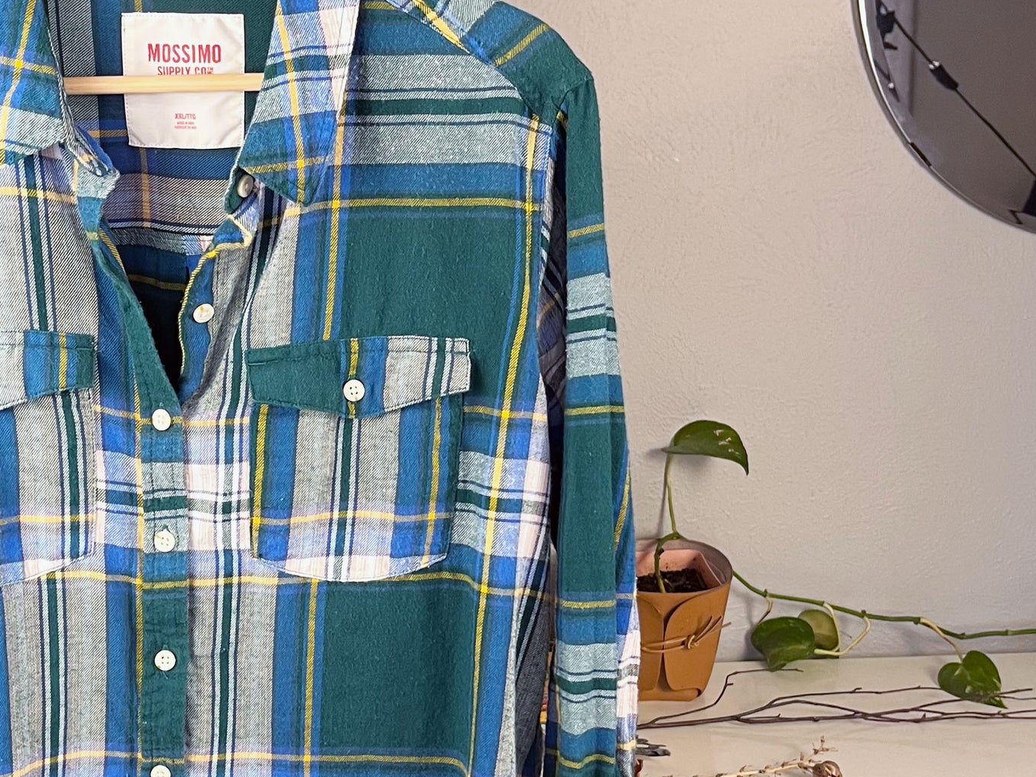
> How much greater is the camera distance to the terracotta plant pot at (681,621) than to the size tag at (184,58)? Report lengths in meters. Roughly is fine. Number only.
0.5
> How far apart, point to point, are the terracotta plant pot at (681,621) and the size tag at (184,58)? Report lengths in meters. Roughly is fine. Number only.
0.7
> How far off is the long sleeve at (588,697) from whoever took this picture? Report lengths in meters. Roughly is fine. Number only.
1.2
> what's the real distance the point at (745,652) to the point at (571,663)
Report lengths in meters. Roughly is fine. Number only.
0.7
